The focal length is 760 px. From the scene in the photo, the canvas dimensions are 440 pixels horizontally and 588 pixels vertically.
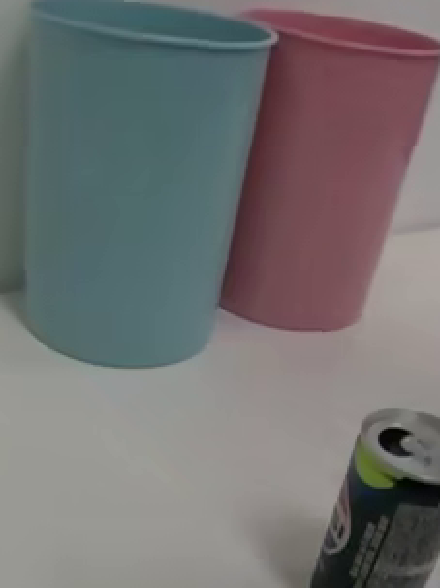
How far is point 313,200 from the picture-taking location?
1.943ft

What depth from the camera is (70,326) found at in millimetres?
538

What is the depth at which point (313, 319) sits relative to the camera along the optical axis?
2.103ft

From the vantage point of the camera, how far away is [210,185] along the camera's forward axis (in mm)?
507

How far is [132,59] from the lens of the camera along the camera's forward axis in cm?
44.7

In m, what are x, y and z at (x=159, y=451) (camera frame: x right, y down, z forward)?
(-0.038, 0.098, 0.467)

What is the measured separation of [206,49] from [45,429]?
244 mm

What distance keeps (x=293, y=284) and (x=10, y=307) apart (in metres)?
0.23

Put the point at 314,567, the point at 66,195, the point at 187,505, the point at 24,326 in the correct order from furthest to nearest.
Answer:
1. the point at 24,326
2. the point at 66,195
3. the point at 187,505
4. the point at 314,567

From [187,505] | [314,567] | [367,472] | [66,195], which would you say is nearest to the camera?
[367,472]

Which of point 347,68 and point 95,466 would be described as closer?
point 95,466

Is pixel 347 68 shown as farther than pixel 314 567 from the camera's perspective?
Yes

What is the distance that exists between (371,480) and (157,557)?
0.12 metres

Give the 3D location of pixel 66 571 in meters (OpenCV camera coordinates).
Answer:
(-0.076, 0.138, 0.362)

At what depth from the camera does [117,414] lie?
1.625 ft

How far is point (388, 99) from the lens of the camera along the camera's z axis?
0.57m

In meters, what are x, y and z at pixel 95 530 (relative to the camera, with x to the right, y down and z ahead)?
(-0.066, 0.127, 0.393)

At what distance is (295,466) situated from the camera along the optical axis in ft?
1.55

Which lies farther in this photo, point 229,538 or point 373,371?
point 373,371

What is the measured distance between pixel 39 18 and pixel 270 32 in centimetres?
15.4

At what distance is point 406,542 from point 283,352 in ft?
0.95

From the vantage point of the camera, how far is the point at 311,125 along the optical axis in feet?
1.86

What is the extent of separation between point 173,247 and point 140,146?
72 mm
